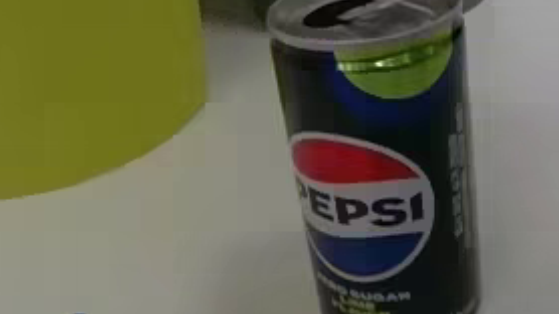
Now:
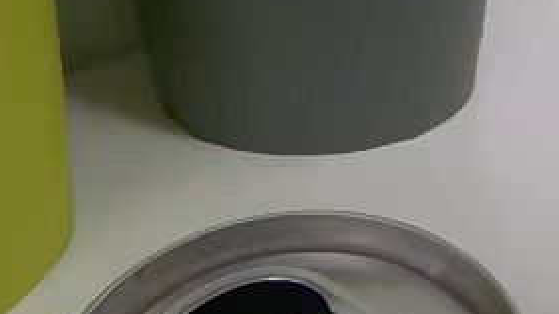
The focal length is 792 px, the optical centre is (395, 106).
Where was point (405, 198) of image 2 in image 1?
hidden
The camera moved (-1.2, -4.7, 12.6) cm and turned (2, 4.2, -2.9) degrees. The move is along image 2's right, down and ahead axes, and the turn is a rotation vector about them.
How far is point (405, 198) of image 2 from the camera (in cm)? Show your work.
Match in image 1: hidden, so can't triangulate
Depth ≈ 30.7 cm
